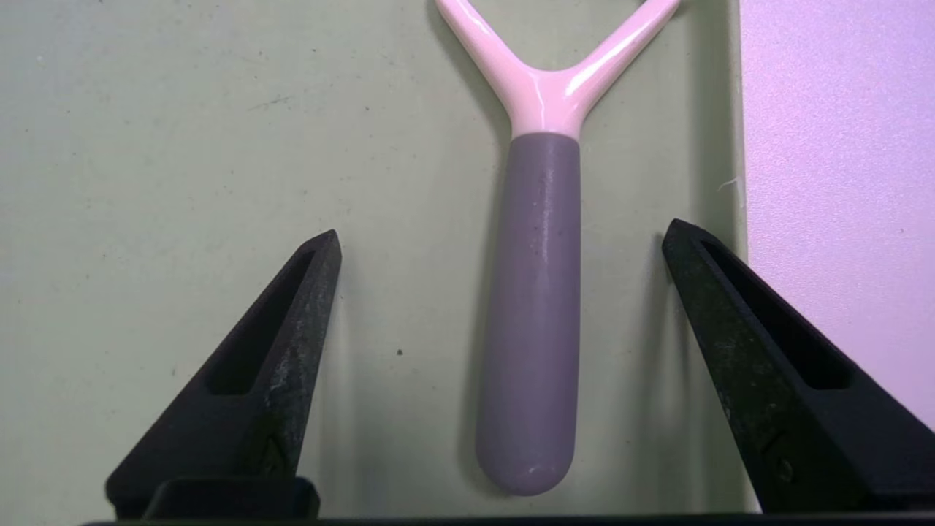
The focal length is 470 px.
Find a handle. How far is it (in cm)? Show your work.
Pixel: (534, 322)
Opposite edges: (521, 495), (545, 133)
Span in pixels = √((545 - 521)² + (495 - 133)²) = 363 px
True span ≈ 8.2 cm
Depth = focal length · true span / span in pixels = 470 · 8.2 / 363 = 10.6 cm
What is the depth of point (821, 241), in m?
0.133
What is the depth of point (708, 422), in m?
0.120
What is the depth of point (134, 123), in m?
0.145
